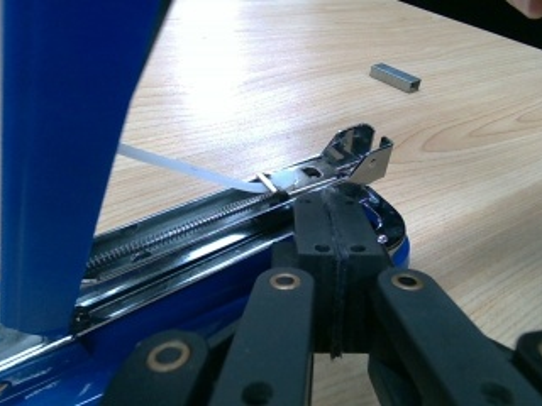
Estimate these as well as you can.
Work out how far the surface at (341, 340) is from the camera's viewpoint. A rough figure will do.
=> 8 centimeters
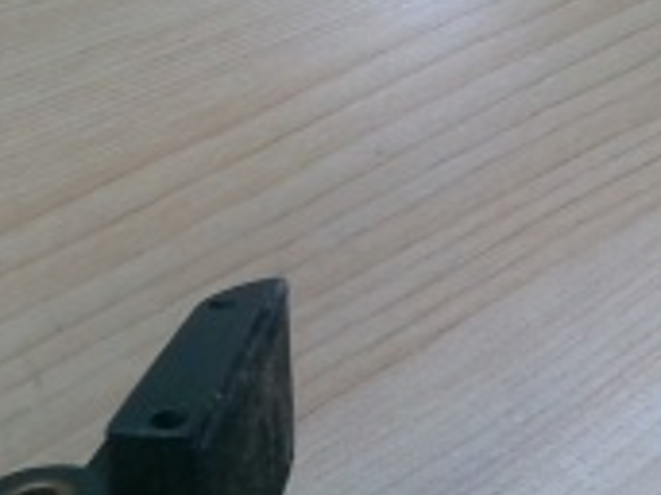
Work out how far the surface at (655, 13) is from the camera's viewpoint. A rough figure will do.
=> 22 centimeters
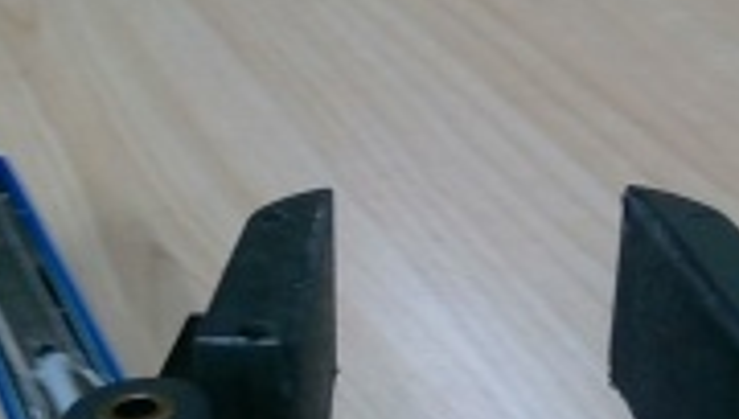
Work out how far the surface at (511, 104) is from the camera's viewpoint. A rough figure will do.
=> 26 centimeters
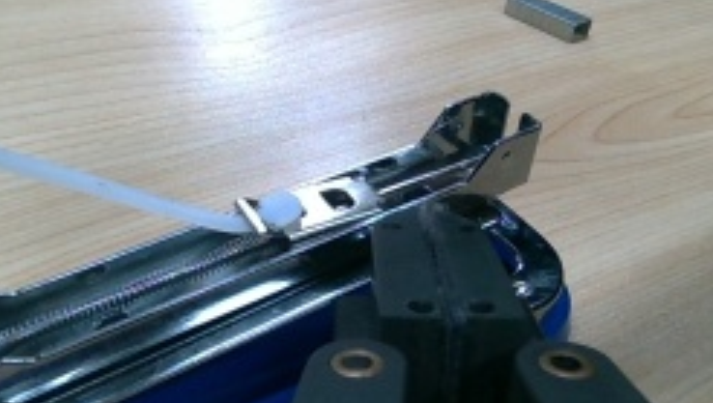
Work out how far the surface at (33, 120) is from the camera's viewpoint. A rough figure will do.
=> 19 centimeters
